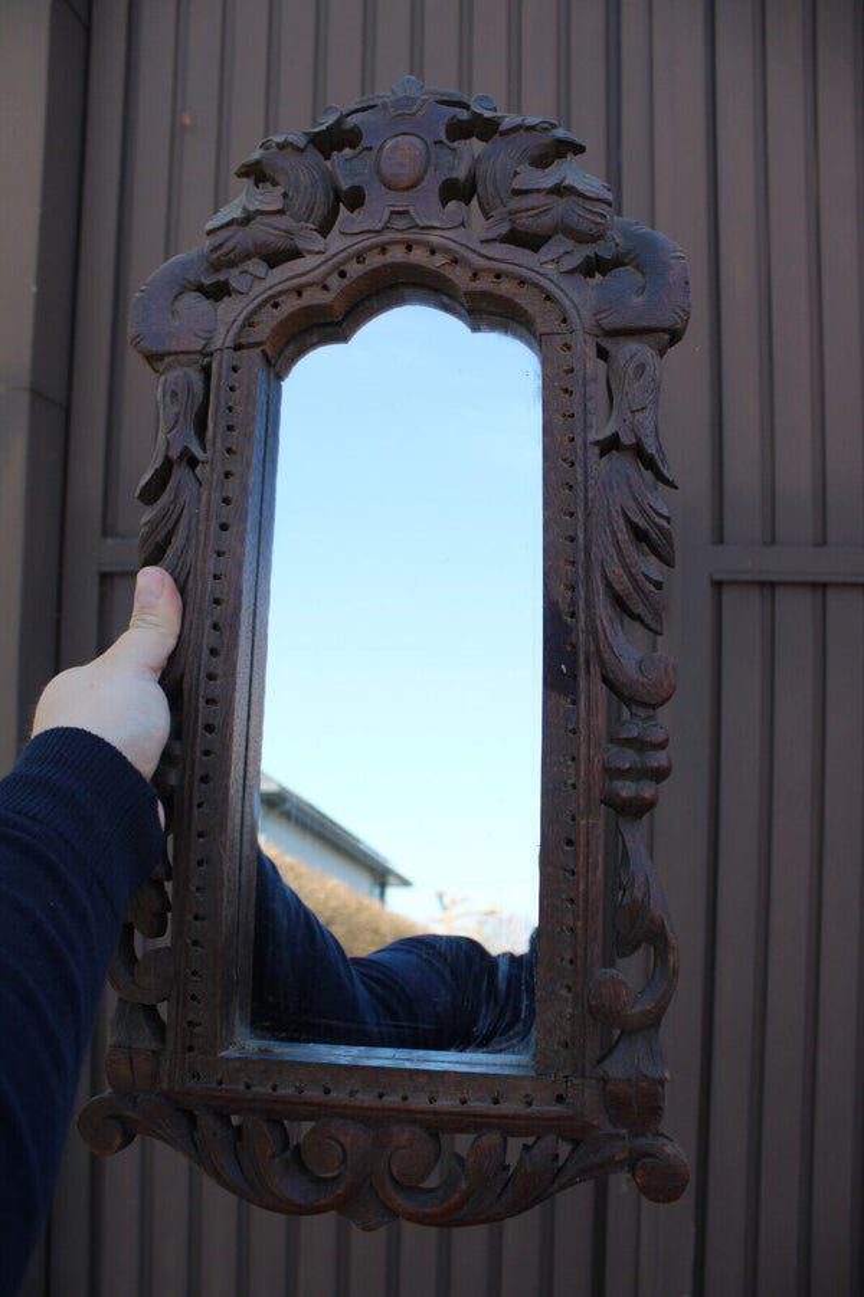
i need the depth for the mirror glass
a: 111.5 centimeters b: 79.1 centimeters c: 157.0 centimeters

b: 79.1 centimeters

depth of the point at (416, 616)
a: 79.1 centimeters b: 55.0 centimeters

a: 79.1 centimeters

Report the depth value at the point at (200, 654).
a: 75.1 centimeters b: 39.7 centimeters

a: 75.1 centimeters

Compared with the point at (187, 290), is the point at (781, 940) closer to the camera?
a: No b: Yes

a: No

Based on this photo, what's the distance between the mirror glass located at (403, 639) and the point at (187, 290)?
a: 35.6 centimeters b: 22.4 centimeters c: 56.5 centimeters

b: 22.4 centimeters

